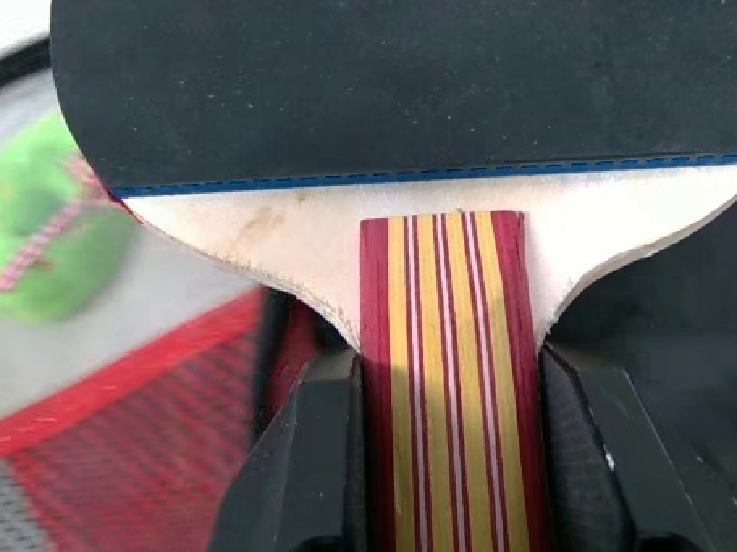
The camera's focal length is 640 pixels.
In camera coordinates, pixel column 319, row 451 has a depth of 67 mm.
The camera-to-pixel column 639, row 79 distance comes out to 106 mm.
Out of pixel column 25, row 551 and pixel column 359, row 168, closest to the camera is pixel column 359, row 168.
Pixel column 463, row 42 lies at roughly 110 mm from the camera.
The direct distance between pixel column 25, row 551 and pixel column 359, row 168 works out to 137 mm.
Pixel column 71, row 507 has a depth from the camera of 164 mm.
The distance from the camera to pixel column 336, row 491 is 63 mm.
